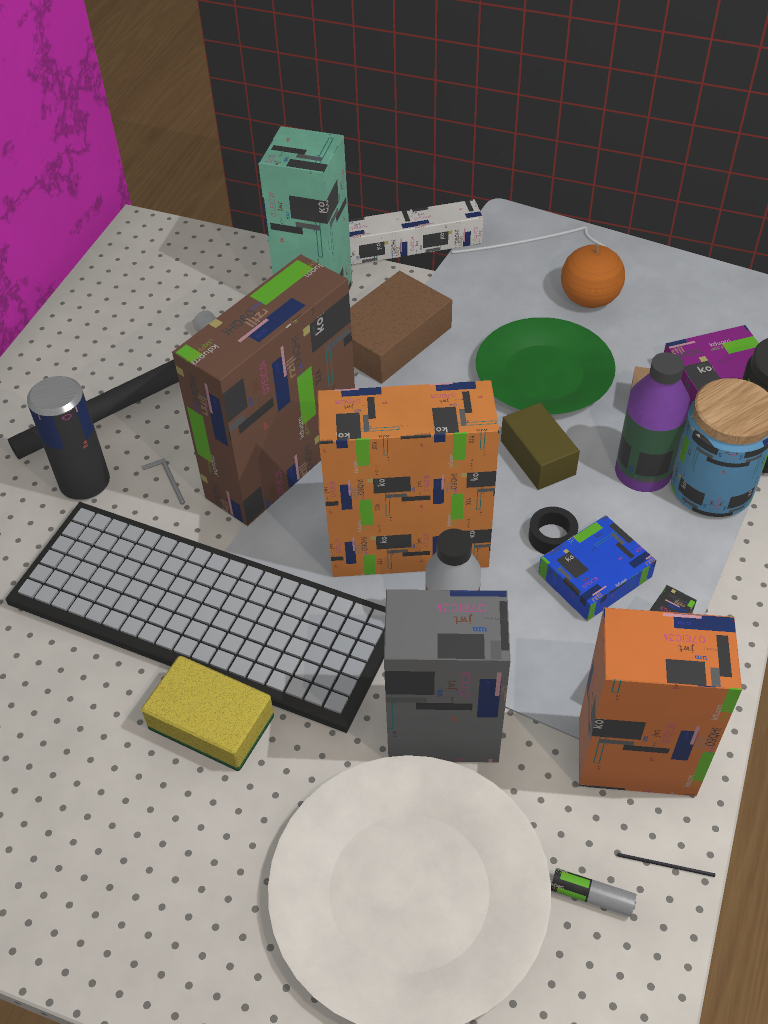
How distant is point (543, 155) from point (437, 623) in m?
0.920

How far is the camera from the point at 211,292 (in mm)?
1392

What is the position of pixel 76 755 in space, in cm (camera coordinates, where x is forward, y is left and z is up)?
(100.7, 26.9, -21.3)

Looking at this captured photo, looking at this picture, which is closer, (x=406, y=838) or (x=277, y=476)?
(x=406, y=838)

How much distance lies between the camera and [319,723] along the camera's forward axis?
1.021 meters

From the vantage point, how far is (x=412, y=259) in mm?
1800

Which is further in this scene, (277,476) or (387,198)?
(387,198)

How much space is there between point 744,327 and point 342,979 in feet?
2.650

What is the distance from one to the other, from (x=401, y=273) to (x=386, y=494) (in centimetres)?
40.6

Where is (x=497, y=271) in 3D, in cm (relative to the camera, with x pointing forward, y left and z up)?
(140.0, -13.8, 29.3)

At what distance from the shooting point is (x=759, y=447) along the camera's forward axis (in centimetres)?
107.3

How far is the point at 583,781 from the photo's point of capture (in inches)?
38.02

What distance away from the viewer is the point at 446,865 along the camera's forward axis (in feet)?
3.059

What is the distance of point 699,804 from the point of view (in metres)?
0.964

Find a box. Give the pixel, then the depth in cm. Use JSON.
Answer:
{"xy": [446, 673], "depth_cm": 87.7}

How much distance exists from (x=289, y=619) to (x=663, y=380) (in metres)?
0.414

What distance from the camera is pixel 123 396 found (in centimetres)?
125.4

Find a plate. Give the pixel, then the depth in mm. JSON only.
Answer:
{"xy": [546, 364], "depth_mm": 1290}

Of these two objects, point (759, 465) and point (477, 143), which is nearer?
point (759, 465)
